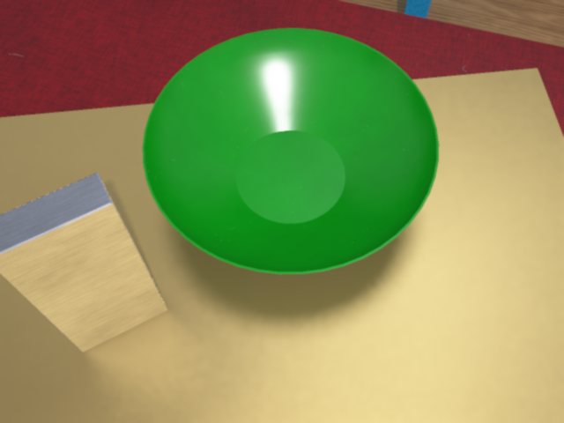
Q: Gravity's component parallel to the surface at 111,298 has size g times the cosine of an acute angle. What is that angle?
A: 0 deg
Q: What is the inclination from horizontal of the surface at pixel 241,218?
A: 33 deg
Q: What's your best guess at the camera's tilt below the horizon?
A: 62 deg
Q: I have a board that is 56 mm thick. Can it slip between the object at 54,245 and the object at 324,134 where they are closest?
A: nope
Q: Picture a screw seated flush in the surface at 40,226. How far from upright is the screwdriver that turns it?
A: 0 deg
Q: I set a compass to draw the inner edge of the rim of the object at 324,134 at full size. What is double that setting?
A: 206 mm
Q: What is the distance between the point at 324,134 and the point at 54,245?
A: 256 mm
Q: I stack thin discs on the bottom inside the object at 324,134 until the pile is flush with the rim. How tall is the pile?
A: 50 mm
